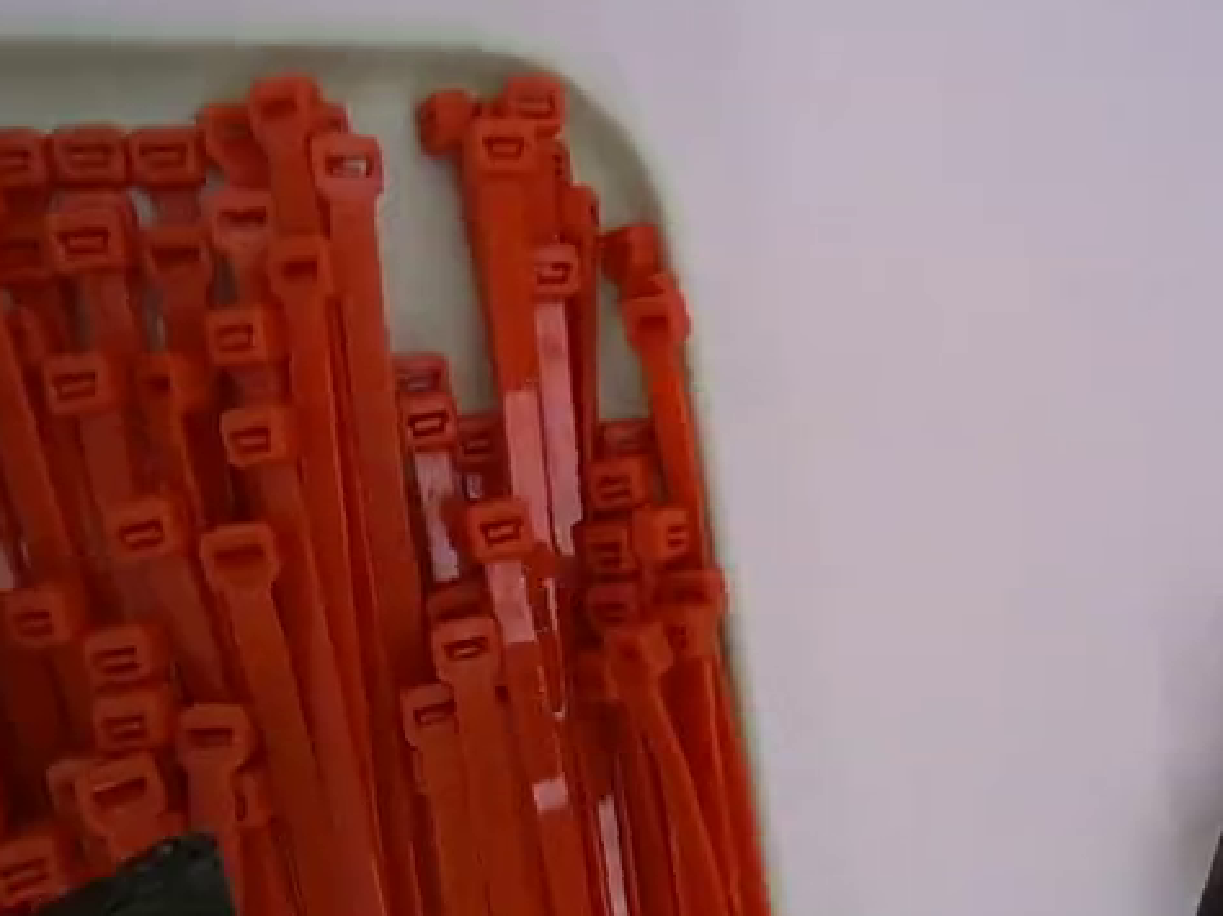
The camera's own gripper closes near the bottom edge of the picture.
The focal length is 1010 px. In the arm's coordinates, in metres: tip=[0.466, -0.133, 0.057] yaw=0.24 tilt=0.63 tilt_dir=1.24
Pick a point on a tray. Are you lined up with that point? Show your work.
Tray: at (468, 305)
Where the gripper would land, going straight down: (569, 768)
Offset right in the image: about -0.014 m
Offset up in the image: about 0.072 m
Image right, in the arm's axes = (cos(yaw), sin(yaw)) = (cos(0.24), sin(0.24)) = (0.971, 0.238)
Image up, in the arm's axes = (-sin(yaw), cos(yaw)) = (-0.238, 0.971)
Move = offset right * image right + offset up * image up = -0.014 * (0.971, 0.238) + 0.072 * (-0.238, 0.971) = (-0.031, 0.067) m
New position = tip + move = (0.466, -0.133) + (-0.031, 0.067) = (0.435, -0.066) m
Length of the move = sqrt((-0.031)^2 + 0.067^2) = 0.074 m
Lined up (within 0.02 m)? 0.074 >= 0.02, so no
